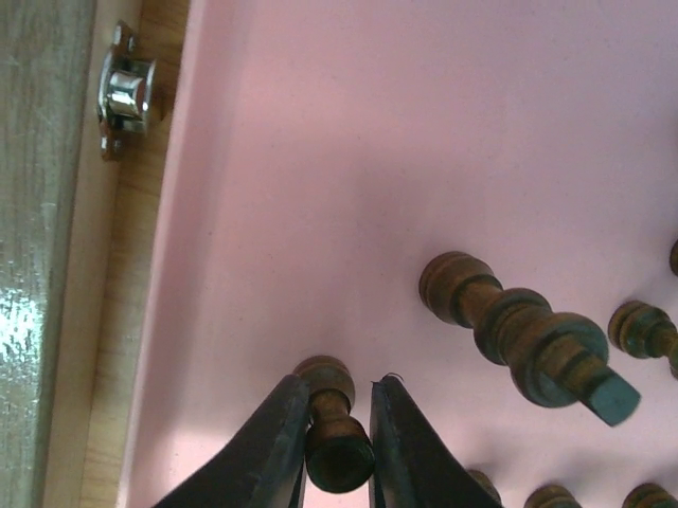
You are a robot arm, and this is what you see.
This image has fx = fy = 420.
<question>what depth is the pink tray seen at [319, 159] at</question>
<answer>97 mm.</answer>
<question>For this image, determine the depth of the spot at [340, 22].</question>
<answer>91 mm.</answer>
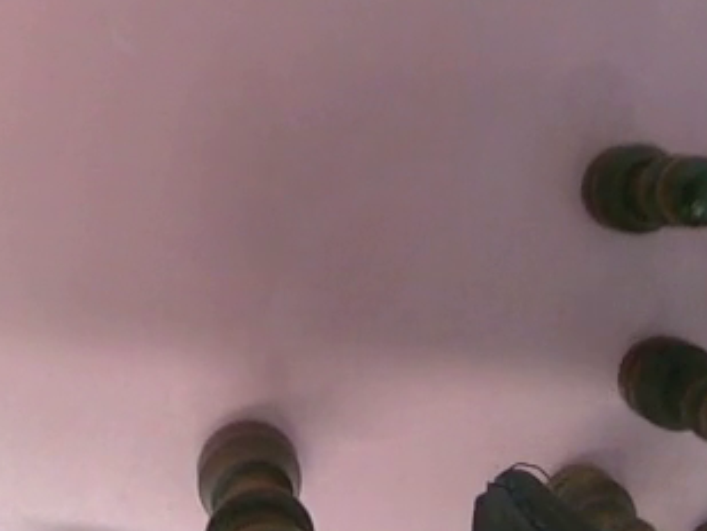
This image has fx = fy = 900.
<question>what depth is the spot at [358, 271] at</question>
<answer>159 mm.</answer>
<question>For this image, determine the depth of the spot at [435, 163].</question>
<answer>160 mm.</answer>
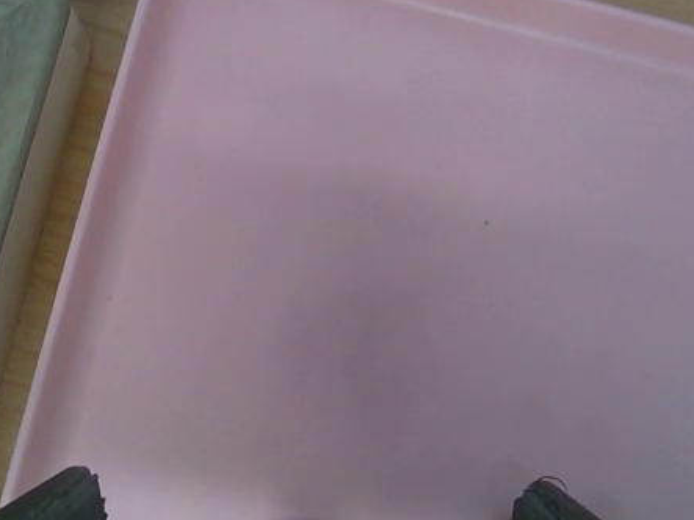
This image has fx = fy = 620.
<question>what depth is the spot at [668, 205] at</question>
<answer>191 mm.</answer>
<question>For this image, determine the depth of the pink tray seen at [433, 154].</question>
<answer>182 mm.</answer>
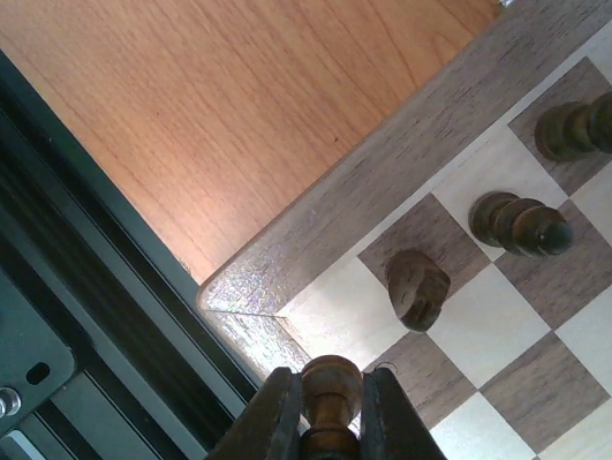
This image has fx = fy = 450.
<question>what depth is the board seen at [421, 153] at</question>
<answer>138 mm.</answer>
<question>For this image, determine the depth of the spot at [513, 296].</question>
<answer>140 mm.</answer>
